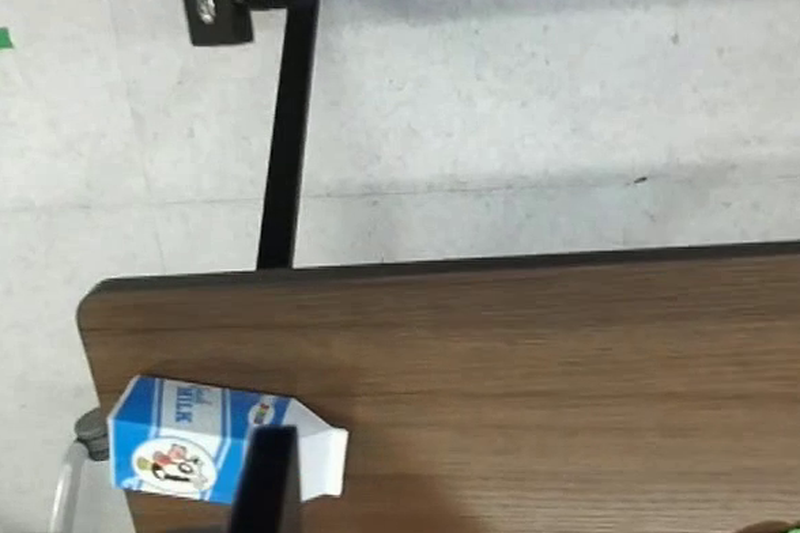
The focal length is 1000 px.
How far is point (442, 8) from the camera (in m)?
1.097
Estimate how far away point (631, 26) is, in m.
1.071
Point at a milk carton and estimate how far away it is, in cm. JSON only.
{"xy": [188, 437], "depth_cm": 45.9}
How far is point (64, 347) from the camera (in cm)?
140.8
